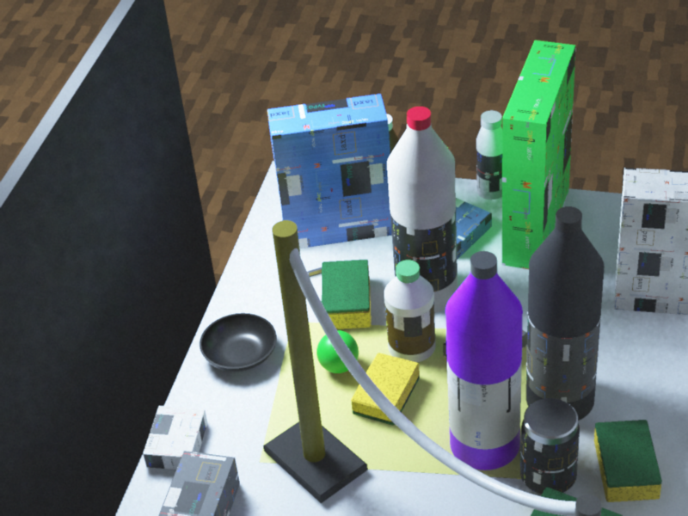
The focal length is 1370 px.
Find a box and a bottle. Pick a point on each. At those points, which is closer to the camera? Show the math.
Box: pixel (333, 168), depth ≈ 194.1 cm
Bottle: pixel (564, 316), depth ≈ 161.7 cm
Depths: 161.7 < 194.1
Answer: bottle
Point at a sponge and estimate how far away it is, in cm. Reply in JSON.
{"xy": [391, 383], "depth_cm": 178.0}
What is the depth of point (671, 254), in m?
1.805
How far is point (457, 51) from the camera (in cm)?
370.8
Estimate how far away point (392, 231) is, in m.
1.853
